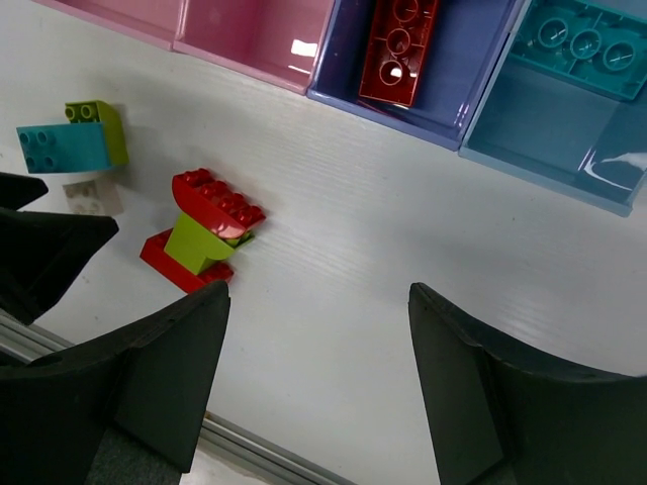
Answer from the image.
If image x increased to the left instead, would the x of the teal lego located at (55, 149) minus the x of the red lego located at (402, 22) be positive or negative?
Positive

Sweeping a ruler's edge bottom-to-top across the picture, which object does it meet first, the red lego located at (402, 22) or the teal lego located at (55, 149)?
The teal lego

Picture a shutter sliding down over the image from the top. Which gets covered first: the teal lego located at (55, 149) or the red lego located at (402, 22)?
The red lego

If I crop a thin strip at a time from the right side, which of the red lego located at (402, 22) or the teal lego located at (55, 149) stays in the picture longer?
The teal lego

